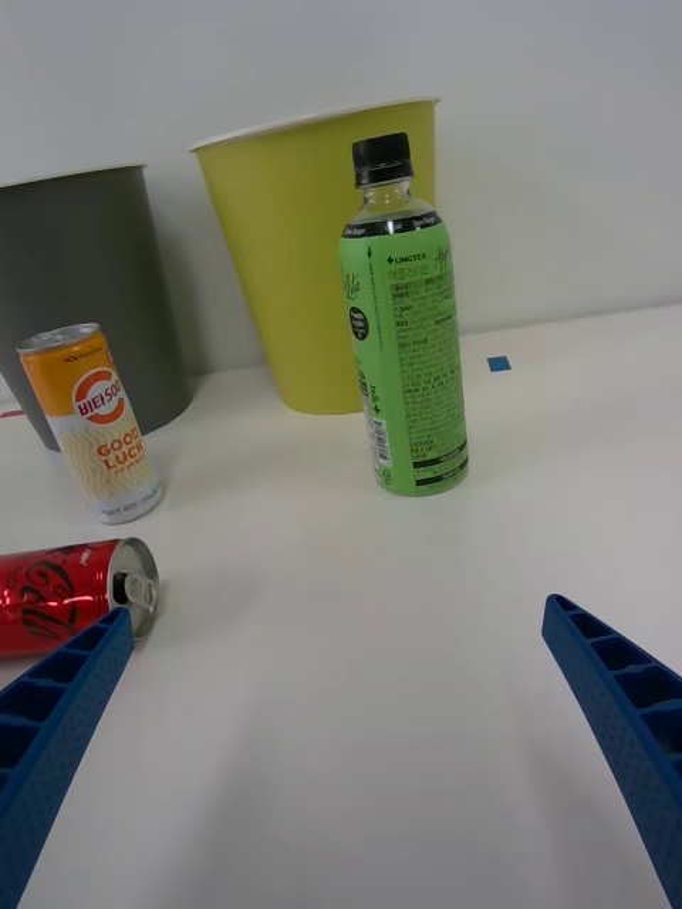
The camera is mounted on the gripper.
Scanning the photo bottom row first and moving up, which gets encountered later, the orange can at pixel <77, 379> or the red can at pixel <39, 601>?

the orange can

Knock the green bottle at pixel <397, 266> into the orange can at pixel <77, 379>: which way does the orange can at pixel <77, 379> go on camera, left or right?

left

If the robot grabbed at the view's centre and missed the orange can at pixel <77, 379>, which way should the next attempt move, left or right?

left

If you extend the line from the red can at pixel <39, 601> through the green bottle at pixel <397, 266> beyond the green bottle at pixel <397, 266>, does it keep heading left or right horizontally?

right

